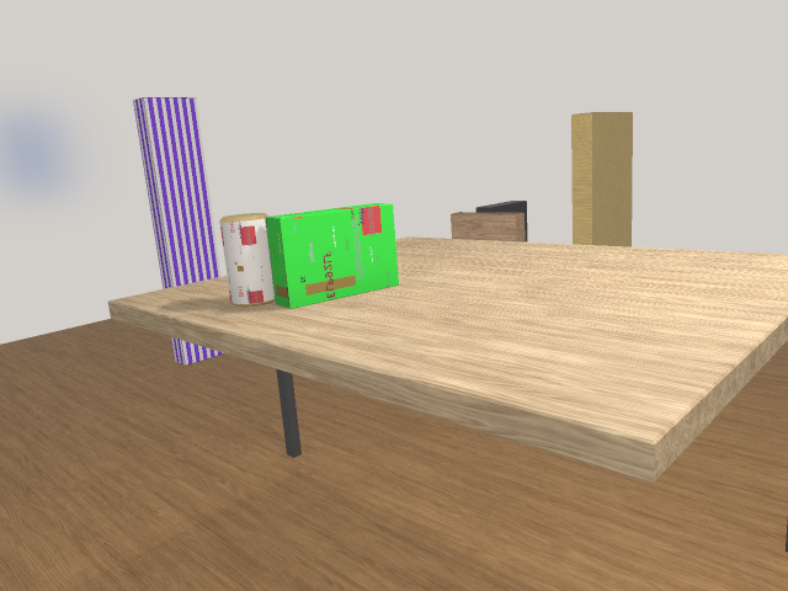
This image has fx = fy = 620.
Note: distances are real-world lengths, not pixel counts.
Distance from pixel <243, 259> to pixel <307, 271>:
8.8 cm
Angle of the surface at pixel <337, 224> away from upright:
0°
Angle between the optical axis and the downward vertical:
77°
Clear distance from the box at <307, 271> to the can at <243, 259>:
0.7 cm
